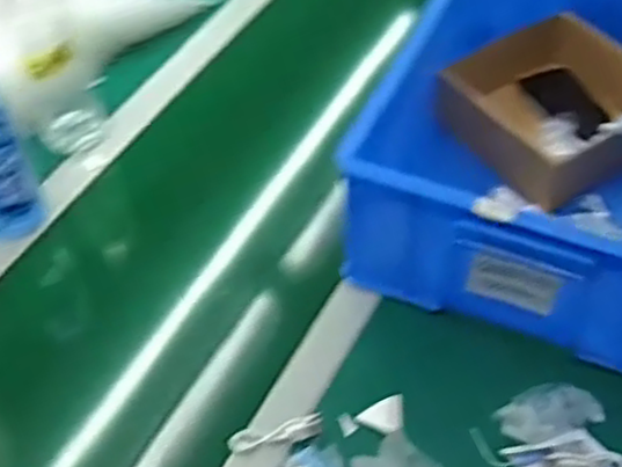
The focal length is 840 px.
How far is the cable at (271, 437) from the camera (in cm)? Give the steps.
Endpoints: (228, 448), (322, 424)
Real size ≈ 8.2 cm
Size in the image = √((322 - 228)² + (448 - 424)²) = 97 px
Depth = focal length × real size / size in the image = 840 × 8.2 / 97 = 71.0 cm
